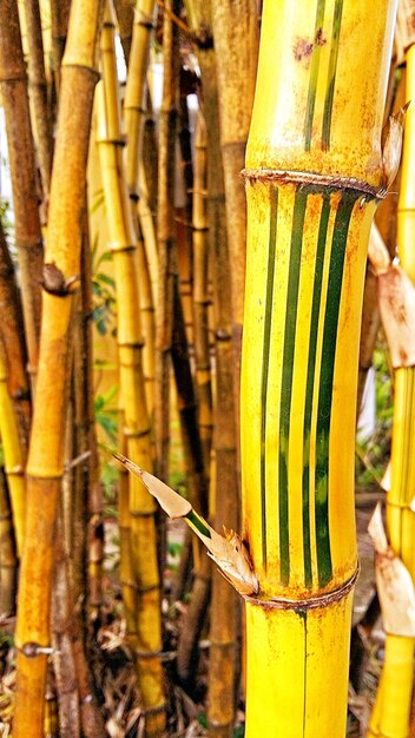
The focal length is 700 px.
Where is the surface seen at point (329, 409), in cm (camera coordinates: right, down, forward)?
(6, 2, 34)

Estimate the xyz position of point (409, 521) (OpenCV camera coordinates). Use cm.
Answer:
(16, 12, 54)

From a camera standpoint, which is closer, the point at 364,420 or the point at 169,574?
the point at 169,574

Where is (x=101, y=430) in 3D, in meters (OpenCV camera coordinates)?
(-0.38, 0.22, 2.50)

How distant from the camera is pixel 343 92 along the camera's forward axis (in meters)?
0.30

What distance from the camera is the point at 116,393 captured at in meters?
2.05

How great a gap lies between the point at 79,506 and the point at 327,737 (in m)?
0.60

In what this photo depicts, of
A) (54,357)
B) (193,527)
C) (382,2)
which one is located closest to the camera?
(382,2)

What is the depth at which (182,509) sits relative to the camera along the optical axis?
344 millimetres

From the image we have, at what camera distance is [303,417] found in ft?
1.10

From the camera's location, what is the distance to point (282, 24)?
1.00 feet

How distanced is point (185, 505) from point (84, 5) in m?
0.42

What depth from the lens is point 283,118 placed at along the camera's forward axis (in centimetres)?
31

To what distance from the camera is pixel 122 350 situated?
2.78ft

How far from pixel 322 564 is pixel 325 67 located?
24 cm

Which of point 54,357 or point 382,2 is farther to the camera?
point 54,357

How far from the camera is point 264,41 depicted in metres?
0.32

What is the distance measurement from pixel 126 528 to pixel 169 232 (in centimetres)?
47

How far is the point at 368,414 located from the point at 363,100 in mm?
2538

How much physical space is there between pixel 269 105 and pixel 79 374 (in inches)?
25.6

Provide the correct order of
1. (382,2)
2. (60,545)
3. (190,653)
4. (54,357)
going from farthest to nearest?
(190,653) > (60,545) > (54,357) > (382,2)

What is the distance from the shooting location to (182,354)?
1.05 metres

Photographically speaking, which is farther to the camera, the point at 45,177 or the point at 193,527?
the point at 45,177
